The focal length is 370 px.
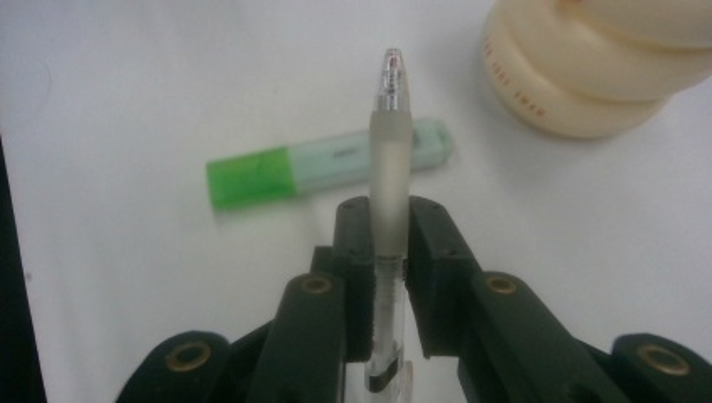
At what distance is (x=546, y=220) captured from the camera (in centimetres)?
18.3

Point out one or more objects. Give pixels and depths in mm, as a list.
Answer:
- pen (387,158): 81 mm

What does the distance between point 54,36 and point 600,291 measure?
32.7 cm

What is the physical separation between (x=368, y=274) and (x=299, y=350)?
23 millimetres

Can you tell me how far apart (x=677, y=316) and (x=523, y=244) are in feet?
0.248

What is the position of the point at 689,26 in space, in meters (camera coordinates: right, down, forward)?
(0.112, -0.059, 0.122)

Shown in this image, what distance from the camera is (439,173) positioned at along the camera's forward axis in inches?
7.47

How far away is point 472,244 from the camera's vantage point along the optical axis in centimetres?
17.8

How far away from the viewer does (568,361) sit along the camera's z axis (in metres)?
0.050

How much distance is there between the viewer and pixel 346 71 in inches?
8.27

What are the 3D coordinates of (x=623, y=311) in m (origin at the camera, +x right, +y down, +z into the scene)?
(0.125, 0.051, 0.169)

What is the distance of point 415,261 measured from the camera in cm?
8.3

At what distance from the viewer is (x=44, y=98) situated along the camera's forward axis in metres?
0.199

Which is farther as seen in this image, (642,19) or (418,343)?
(418,343)

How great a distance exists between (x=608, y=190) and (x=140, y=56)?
0.883 feet

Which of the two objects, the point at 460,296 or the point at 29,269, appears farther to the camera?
the point at 29,269

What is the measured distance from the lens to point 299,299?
0.063m

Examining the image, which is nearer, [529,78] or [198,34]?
[529,78]
